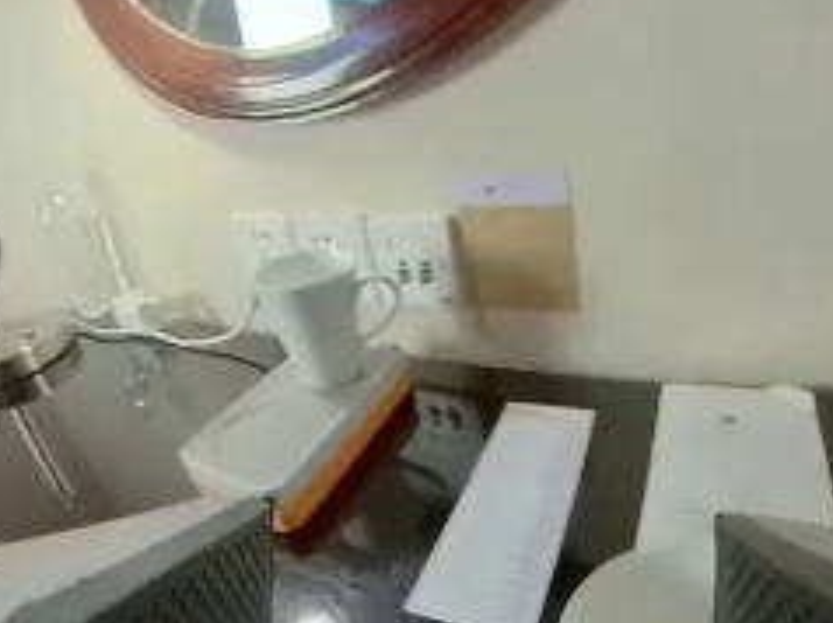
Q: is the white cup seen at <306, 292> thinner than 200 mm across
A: Yes.
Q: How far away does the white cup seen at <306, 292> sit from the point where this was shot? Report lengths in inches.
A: Maybe 14 in.
